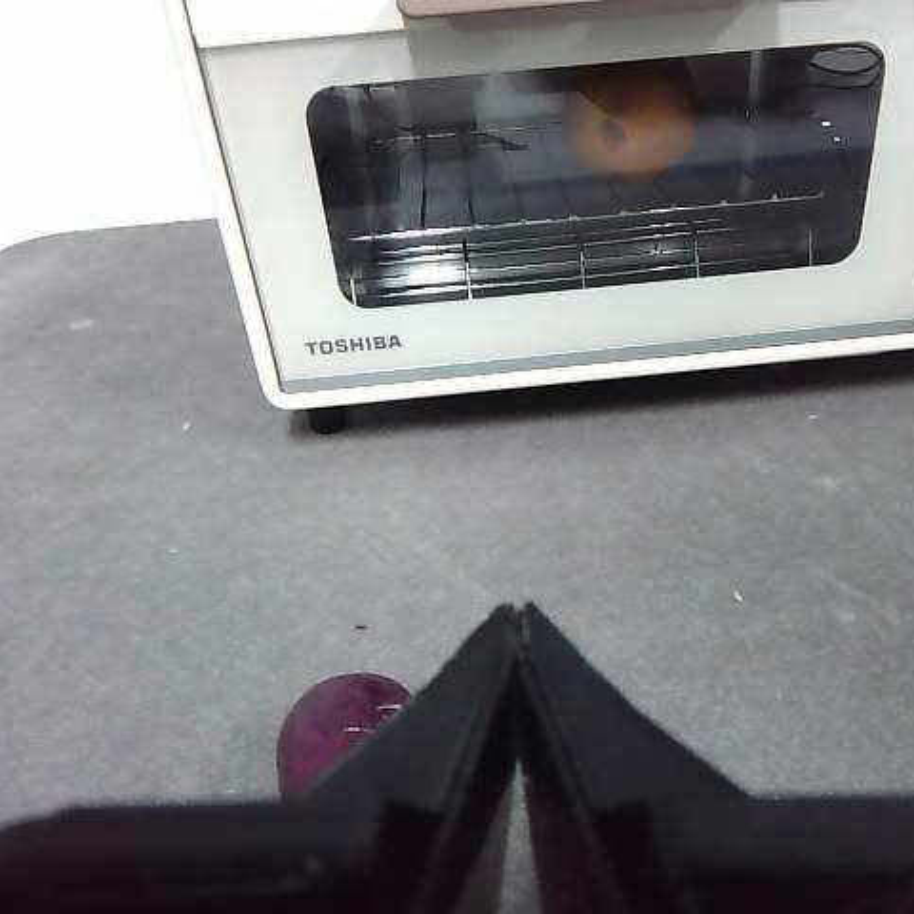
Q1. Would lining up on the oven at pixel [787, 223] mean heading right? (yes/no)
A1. yes

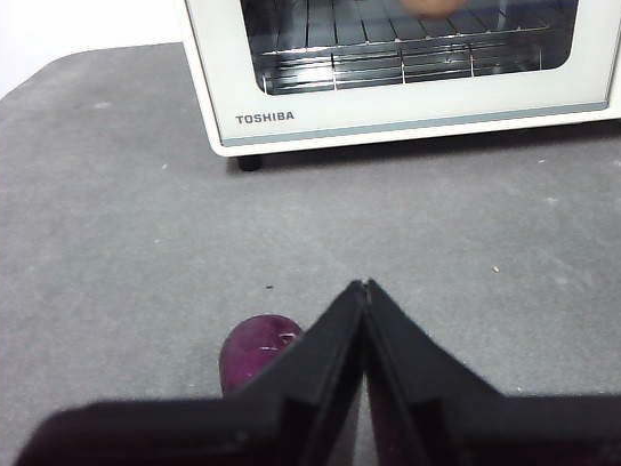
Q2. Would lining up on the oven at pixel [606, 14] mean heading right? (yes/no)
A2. yes

